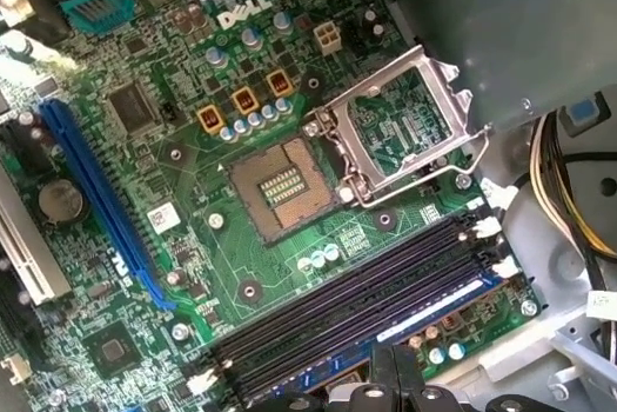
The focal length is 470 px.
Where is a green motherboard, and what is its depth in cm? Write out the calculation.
Position in the image: (162, 92)
Endpoints: (98, 35), (280, 309)
Size in the image = √((280 − 98)² + (309 − 35)²) = 329 px
Physical size ≈ 15.8 cm
Depth = focal length × physical size / size in the image = 470 × 15.8 / 329 = 22.6 cm
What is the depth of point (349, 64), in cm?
22.5
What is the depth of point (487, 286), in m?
0.20
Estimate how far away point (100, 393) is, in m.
0.22
